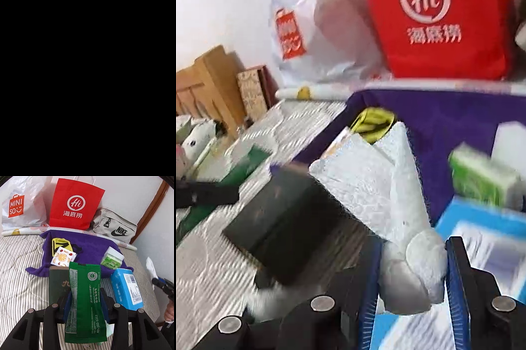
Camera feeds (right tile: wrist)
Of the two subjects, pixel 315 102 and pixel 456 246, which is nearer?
pixel 456 246

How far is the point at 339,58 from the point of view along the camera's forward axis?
55.1cm

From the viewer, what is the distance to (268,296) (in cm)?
31.0

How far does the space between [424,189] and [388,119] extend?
0.135 metres

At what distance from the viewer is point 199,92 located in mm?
1224

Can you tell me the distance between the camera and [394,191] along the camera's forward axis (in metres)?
0.125

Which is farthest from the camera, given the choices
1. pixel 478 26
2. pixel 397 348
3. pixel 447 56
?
pixel 447 56

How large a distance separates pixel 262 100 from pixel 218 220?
642mm

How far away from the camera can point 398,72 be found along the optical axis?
1.824 ft

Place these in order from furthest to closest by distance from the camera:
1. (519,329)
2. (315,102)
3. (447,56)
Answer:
(315,102)
(447,56)
(519,329)

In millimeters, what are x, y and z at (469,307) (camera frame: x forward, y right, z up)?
(71, 30, -35)

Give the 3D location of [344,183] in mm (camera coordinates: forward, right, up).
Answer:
(139, -3, -4)

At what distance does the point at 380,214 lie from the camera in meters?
0.123

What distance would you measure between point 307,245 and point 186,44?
51.94 inches

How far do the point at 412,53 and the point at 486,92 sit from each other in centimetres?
18.2

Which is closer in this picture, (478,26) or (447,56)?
(478,26)

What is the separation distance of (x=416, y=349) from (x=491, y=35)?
0.430 metres

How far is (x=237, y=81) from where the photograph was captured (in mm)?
1052

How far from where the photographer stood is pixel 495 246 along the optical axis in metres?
0.192

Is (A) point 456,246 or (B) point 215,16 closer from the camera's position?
(A) point 456,246

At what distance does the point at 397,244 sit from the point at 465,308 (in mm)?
42

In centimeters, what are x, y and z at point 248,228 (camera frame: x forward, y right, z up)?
(30.3, -10.7, -5.5)

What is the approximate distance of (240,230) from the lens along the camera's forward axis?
1.001 feet
